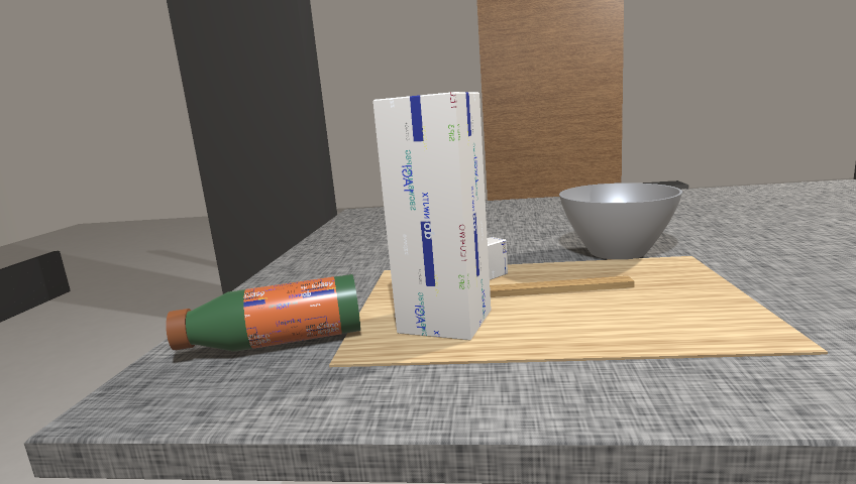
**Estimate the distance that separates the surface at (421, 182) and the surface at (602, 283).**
Roughly 205 millimetres.

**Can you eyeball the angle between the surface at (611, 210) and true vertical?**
Roughly 14°.

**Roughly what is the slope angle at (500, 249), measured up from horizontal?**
Roughly 90°.

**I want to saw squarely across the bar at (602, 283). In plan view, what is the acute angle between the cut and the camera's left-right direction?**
Roughly 88°.

